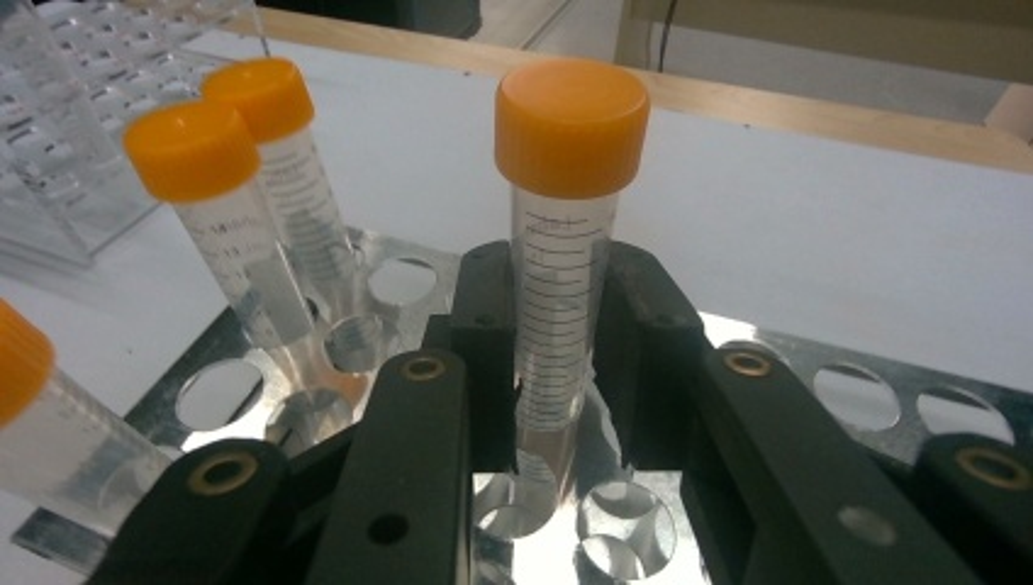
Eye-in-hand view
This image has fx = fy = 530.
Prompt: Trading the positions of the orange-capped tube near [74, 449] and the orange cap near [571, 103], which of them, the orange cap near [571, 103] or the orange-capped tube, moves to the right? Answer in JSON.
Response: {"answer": "the orange-capped tube"}

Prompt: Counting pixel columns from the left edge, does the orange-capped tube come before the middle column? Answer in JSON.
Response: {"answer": "yes"}

